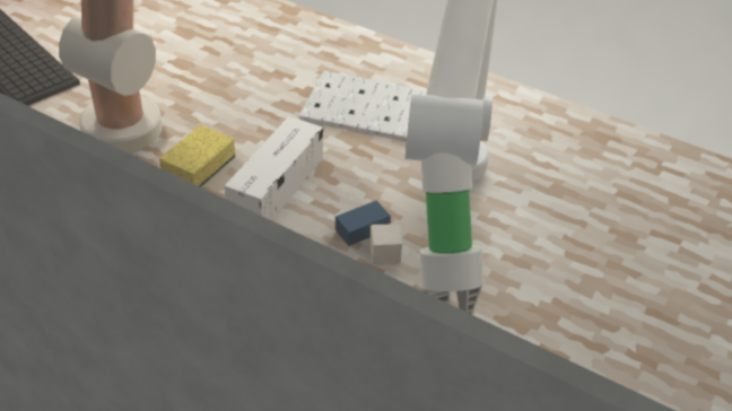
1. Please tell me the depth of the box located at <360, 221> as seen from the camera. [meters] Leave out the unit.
1.41
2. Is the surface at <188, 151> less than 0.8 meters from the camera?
No
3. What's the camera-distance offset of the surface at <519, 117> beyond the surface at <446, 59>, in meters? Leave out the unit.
0.58
